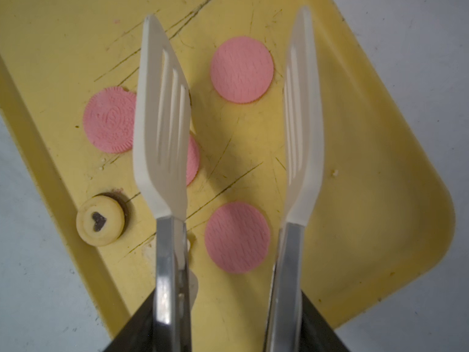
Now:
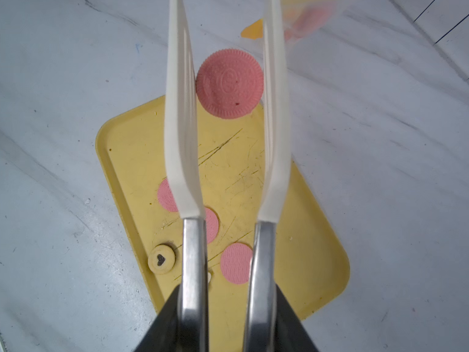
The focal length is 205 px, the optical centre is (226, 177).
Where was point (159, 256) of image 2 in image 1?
[95, 215]
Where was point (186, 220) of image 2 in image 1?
moved
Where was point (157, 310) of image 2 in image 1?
[99, 308]
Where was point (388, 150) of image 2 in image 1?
out of view
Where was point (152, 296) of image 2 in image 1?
[87, 283]
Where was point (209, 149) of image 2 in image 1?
[175, 18]
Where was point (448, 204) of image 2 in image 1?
out of view
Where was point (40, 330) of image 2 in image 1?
out of view
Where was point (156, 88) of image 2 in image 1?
out of view
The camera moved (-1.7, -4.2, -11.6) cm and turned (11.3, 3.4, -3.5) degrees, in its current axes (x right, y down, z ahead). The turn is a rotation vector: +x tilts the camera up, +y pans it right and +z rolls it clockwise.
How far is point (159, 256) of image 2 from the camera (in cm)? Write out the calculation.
Same point in image 1: (95, 215)
Lens distortion: small, but non-square pixels can throw off triangulation
Estimated depth ≈ 23.7 cm
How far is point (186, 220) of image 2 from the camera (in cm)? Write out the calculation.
Same point in image 1: it moved, so can't triangulate
Estimated depth ≈ 7.0 cm
